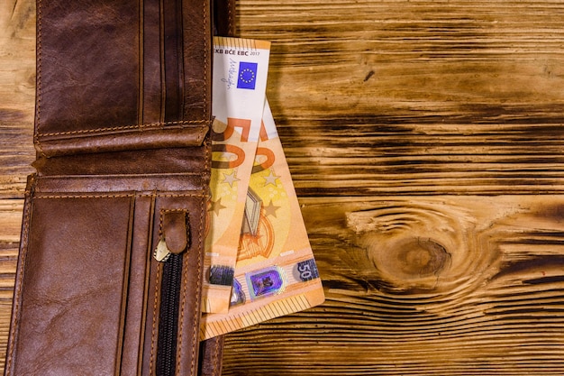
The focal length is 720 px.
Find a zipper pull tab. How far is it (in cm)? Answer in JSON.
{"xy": [172, 234], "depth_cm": 33.9}
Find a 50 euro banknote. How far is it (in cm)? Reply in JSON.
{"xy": [231, 156], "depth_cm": 38.1}
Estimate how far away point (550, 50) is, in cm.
38.8
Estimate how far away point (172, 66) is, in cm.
35.4
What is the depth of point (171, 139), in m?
0.35
